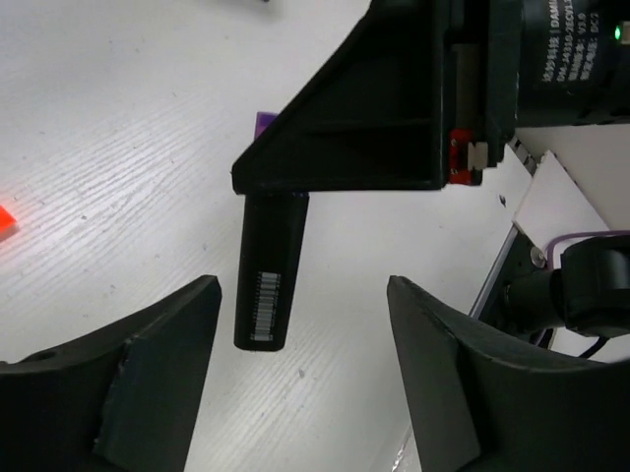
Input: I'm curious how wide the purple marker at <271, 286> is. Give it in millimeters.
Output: About 24 mm, judging by the image.
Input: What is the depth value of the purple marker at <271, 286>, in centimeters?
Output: Roughly 16.3 cm.
